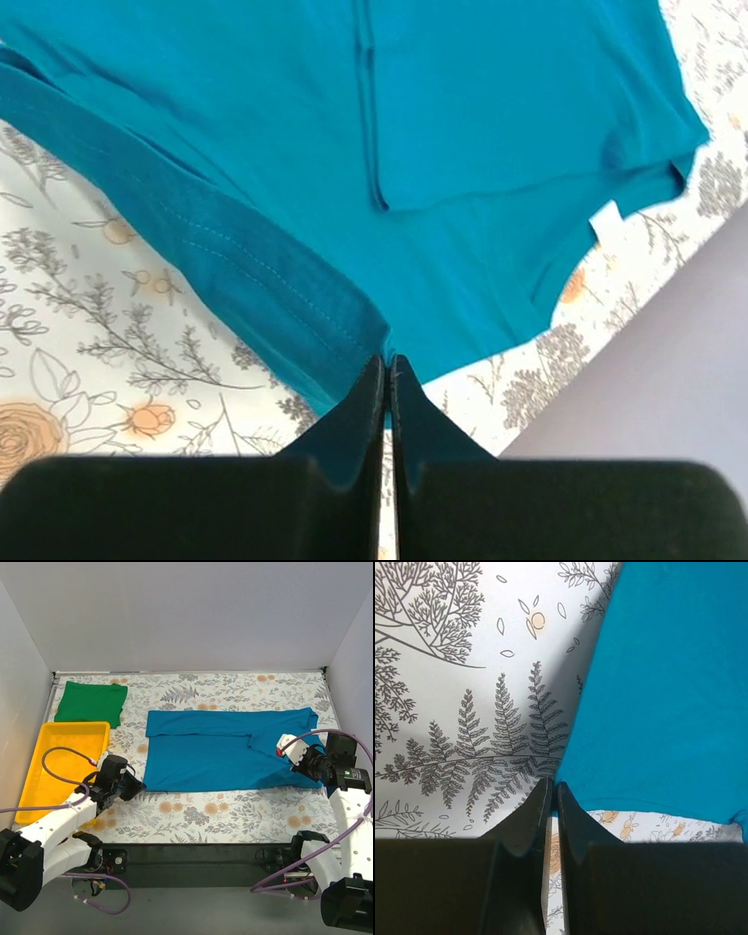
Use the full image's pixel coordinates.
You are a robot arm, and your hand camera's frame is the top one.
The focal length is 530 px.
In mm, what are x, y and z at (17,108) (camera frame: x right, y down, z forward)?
(-128, -62, 194)

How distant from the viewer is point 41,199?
0.21 m

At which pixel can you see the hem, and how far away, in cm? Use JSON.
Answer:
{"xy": [274, 308], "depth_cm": 16.1}

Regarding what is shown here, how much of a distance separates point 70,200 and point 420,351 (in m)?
0.19

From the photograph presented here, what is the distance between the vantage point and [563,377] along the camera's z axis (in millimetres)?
387

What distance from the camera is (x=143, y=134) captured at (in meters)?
0.22

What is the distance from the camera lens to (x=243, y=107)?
0.24 metres

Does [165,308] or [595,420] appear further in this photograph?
[595,420]

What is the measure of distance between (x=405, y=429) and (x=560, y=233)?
286 mm

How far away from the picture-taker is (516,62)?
29.4cm

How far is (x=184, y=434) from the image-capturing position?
264 millimetres

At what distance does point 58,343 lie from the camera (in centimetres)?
22.9

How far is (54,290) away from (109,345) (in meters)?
0.03

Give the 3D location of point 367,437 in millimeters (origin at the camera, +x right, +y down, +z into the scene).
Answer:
(-1, 27, 87)

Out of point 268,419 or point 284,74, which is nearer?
point 284,74

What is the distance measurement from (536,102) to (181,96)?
0.20 meters

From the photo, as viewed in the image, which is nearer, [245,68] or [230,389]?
[245,68]

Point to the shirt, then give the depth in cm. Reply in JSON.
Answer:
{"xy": [500, 173], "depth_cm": 30.9}

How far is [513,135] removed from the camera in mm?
306
